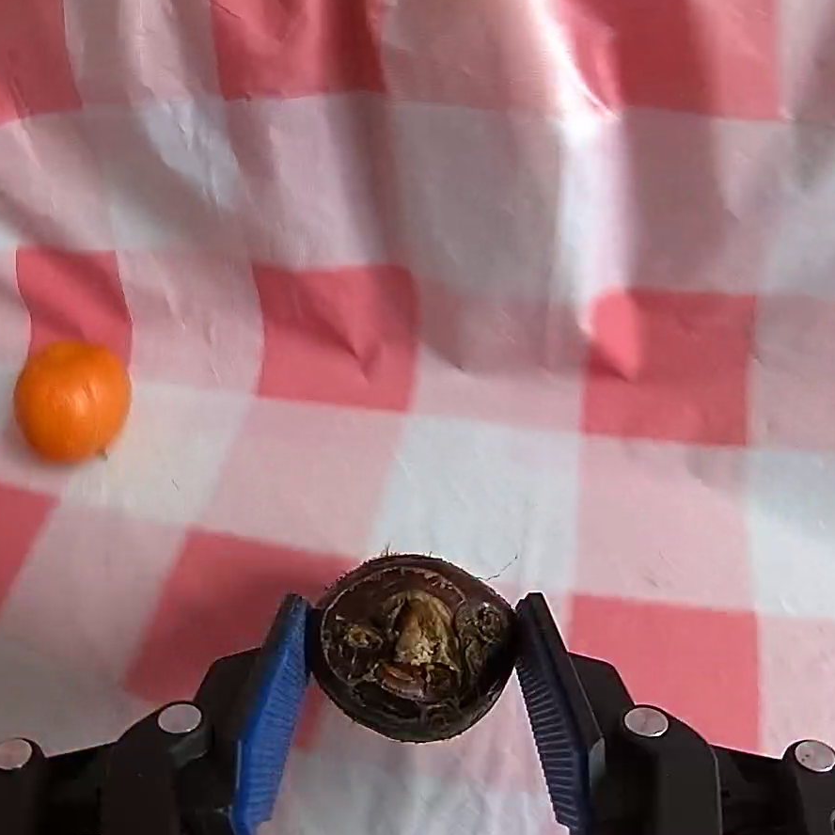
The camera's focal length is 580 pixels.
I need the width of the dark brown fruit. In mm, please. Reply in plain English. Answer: It's about 38mm across.
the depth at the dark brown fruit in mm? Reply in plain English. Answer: Its depth is about 101mm.
